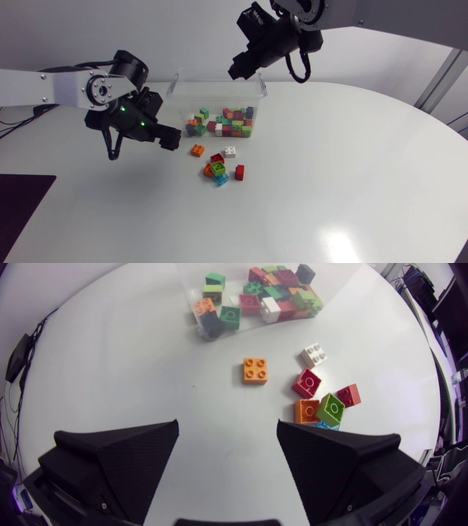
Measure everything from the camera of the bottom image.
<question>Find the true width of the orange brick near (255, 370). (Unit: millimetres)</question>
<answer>Somewhere near 32 mm.</answer>
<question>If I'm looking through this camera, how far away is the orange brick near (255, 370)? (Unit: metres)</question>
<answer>0.217 m from the camera.</answer>
